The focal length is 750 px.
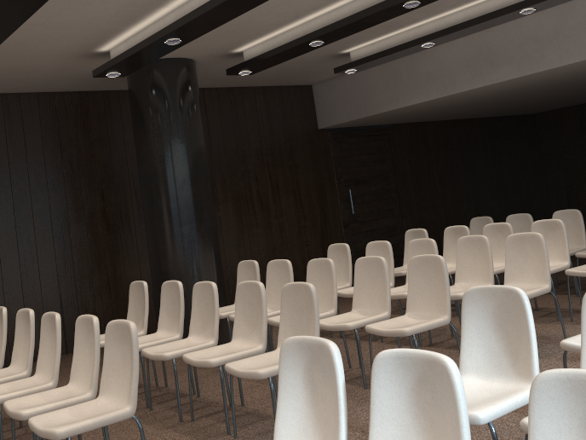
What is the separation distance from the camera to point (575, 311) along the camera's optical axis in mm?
7452

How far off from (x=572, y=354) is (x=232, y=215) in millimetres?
5544

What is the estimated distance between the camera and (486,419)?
316 centimetres

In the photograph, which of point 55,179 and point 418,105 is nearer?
point 55,179

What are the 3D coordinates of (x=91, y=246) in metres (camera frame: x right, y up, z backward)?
(-2.48, -0.32, -9.18)

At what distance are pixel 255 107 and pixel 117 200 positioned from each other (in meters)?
2.58

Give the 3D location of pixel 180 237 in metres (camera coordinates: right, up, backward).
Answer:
(-1.20, -0.18, -8.01)

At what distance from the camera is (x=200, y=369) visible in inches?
278

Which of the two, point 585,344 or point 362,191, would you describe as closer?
point 585,344

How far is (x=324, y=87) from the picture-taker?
36.8ft

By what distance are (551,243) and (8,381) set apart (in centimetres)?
514

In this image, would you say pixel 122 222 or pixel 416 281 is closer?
pixel 416 281

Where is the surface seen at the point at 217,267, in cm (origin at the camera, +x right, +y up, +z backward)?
(-83, -51, -826)

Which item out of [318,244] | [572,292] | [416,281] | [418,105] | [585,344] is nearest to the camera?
[585,344]

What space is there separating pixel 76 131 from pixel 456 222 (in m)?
6.93

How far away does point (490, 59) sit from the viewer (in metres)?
8.77

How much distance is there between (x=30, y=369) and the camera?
5.41m

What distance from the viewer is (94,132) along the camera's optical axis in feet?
30.4

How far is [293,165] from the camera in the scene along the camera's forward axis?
1111cm

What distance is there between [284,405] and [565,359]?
195 cm

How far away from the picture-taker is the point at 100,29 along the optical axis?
6.41 metres

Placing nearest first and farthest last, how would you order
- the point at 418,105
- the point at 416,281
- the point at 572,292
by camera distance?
the point at 416,281
the point at 572,292
the point at 418,105

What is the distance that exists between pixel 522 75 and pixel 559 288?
8.22ft
